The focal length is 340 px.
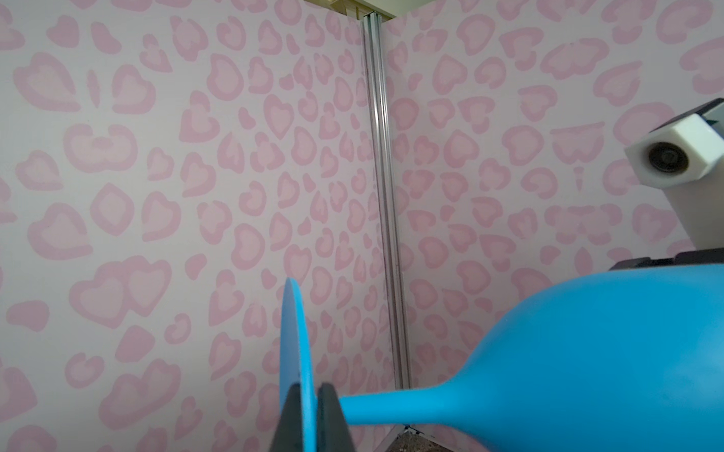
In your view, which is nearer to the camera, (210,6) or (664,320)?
(664,320)

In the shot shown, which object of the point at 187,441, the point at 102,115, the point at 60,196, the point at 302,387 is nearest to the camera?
the point at 302,387

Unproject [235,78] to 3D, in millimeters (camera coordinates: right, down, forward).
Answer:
(-214, -232, 536)

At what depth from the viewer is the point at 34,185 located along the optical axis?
1.062 feet

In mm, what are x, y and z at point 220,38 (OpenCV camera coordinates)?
(-232, -286, 513)

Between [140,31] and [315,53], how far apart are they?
35.4 centimetres

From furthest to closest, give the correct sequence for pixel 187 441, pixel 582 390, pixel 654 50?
1. pixel 654 50
2. pixel 187 441
3. pixel 582 390

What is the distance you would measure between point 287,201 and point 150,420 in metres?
0.375

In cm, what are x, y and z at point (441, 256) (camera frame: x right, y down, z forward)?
(17.5, 6.4, 84.1)

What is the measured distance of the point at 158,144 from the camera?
43.5 centimetres

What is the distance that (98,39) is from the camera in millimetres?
372

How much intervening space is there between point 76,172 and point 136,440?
326mm

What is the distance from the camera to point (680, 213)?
260 mm

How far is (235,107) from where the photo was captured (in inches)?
21.12

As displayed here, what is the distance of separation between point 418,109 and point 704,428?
2.525 ft

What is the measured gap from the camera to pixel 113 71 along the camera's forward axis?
38.6 cm

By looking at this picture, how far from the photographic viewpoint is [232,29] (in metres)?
0.530

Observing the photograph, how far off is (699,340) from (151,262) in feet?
1.618

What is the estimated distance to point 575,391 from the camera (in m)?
0.110

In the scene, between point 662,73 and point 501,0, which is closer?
point 662,73

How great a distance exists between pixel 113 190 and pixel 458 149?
0.658m

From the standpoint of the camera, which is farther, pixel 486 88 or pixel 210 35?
pixel 486 88

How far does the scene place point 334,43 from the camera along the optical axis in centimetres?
73.7
